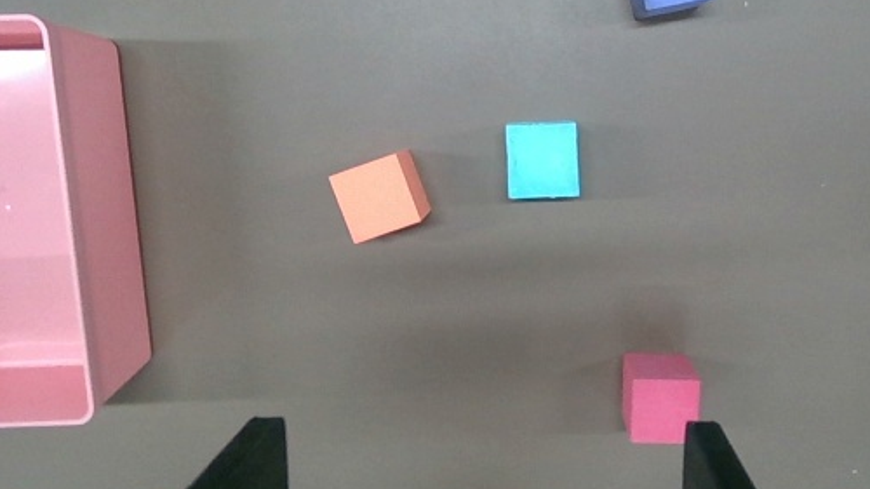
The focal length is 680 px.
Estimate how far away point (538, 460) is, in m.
0.65
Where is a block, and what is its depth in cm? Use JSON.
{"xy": [380, 192], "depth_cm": 55.3}
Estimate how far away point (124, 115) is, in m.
0.60
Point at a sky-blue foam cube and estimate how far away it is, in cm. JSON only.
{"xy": [543, 148], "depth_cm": 55.2}
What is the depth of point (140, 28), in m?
0.59
